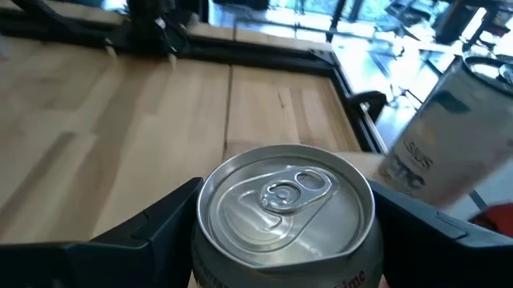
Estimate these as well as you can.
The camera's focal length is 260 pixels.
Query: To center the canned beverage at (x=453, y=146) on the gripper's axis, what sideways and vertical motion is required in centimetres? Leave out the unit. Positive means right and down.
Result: 10.3, -0.1
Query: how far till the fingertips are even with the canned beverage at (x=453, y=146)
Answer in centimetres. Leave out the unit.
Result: 4.7
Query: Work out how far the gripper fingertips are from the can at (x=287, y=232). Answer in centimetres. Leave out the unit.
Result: 3.5
